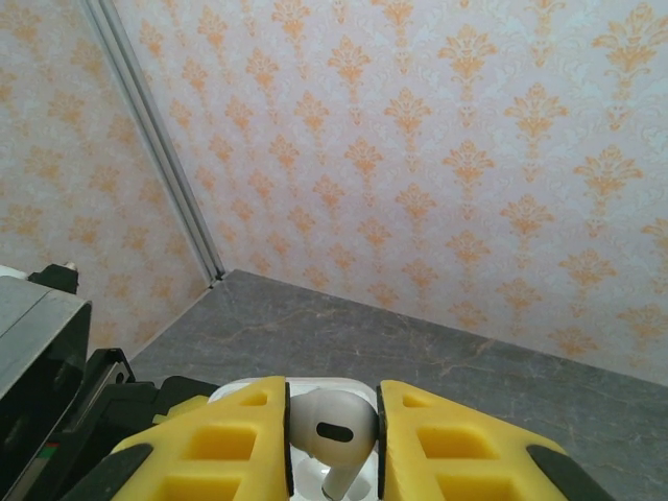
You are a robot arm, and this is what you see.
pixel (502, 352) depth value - 59.7 cm
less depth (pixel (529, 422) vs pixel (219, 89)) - pixel (529, 422)
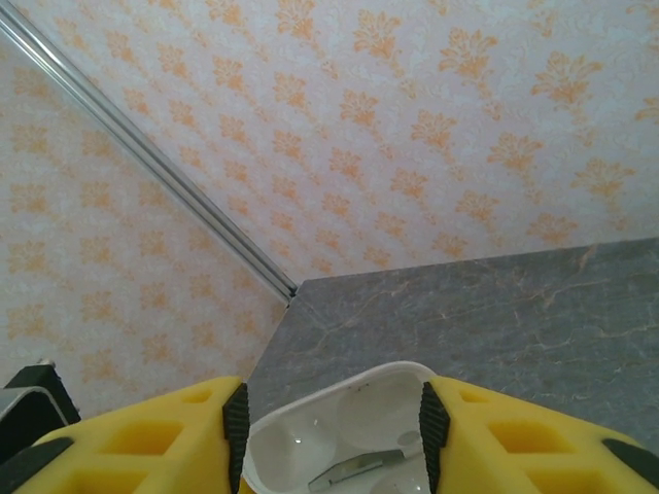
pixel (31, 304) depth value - 60.0 cm
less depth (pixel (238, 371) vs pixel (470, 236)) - pixel (470, 236)
